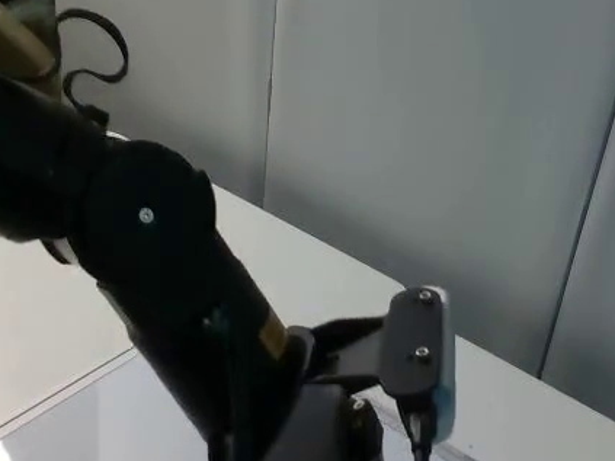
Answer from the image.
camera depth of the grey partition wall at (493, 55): 0.791 metres.
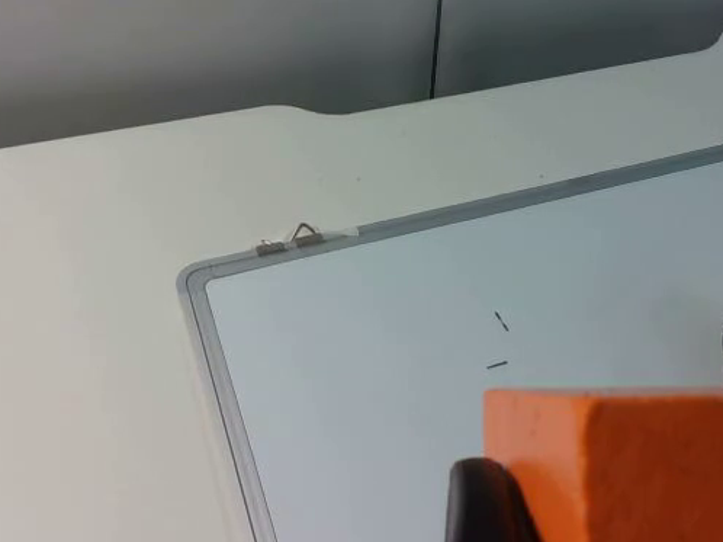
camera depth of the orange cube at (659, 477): 0.092 metres.
